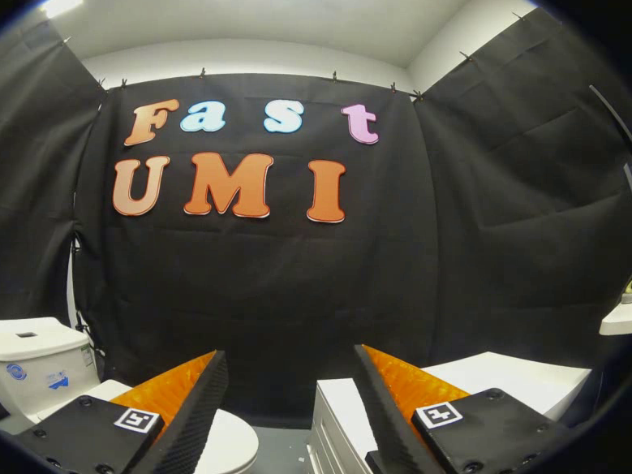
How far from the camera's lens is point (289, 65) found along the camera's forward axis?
4.274 feet

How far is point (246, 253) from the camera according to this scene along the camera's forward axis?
1027 mm

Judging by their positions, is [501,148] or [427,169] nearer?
[501,148]

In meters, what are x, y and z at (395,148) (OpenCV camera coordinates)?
(0.388, -0.479, 1.145)

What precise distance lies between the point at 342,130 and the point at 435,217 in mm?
623

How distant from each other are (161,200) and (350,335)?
1074 millimetres

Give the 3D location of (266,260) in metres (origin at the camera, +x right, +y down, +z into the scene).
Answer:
(-0.197, 0.110, 1.029)

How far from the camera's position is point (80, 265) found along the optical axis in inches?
36.89

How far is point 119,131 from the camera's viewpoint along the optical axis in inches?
40.52

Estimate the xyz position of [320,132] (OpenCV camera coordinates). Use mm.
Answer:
(28, -544, 1106)

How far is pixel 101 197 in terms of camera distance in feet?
3.24

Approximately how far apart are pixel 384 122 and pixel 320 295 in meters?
0.99

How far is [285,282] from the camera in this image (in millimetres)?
1017

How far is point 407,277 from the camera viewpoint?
1053 mm

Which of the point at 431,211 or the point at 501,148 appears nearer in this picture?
the point at 501,148

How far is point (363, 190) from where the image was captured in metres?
1.10

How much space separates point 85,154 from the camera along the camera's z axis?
0.96 meters

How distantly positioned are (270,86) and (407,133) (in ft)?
2.46

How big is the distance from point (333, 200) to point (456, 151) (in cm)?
63.1

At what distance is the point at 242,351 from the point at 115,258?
79.6 centimetres
